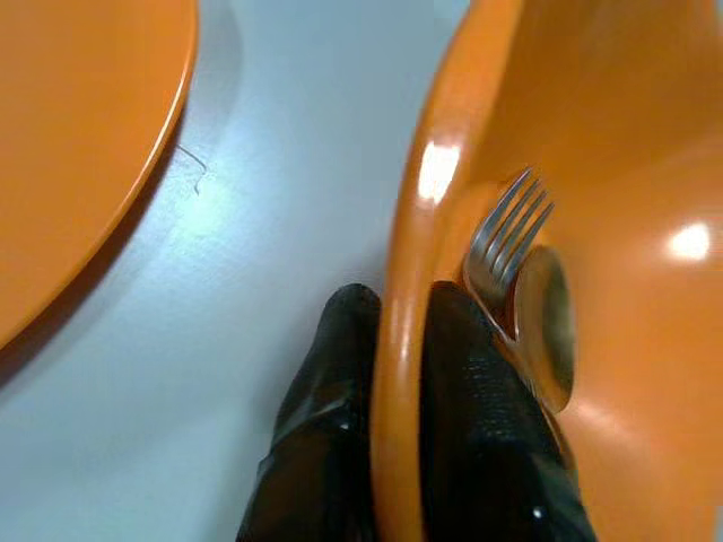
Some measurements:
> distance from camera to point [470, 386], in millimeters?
62
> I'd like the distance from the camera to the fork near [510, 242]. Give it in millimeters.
123
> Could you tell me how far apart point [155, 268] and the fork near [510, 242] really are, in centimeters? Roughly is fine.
9
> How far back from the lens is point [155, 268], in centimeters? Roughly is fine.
10
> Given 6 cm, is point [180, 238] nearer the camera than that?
nope
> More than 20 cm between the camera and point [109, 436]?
nope
